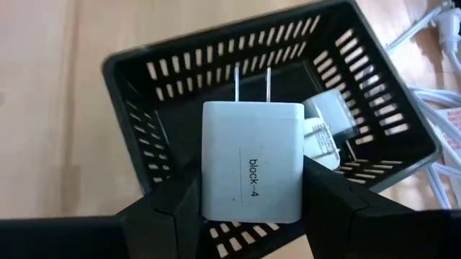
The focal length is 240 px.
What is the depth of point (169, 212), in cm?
6.0
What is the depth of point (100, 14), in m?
0.176
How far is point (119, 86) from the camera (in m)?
0.109
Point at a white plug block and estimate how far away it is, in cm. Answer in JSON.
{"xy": [253, 130], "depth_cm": 9.0}
